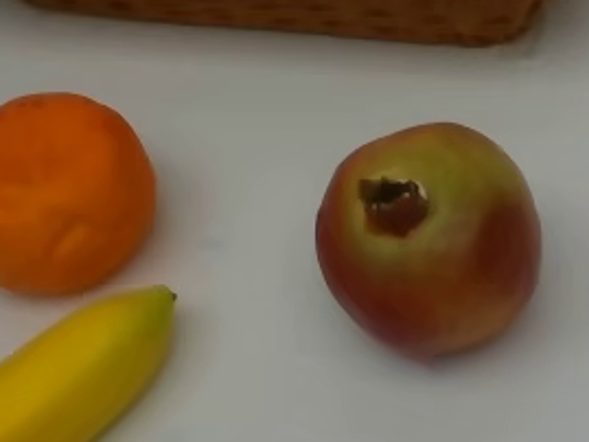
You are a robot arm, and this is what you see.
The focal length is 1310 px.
**Question:** I want to know how far pixel 520,276 is from the camera. Answer in inches.
**Answer:** 16.4 inches

**Question:** Camera distance of pixel 474,324 in inches?
**Answer:** 16.5 inches

**Question:** Depth of pixel 579,195 from the viewer in inches?
**Answer:** 19.3 inches

**Question:** Depth estimate for pixel 439,412, please. Answer in inches.
**Answer:** 17.2 inches

**Question:** Depth to pixel 287,88, please. Answer in inches.
**Answer:** 21.7 inches

**Question:** dist pixel 474,324 to pixel 520,276 in inches?
**Answer:** 0.8 inches

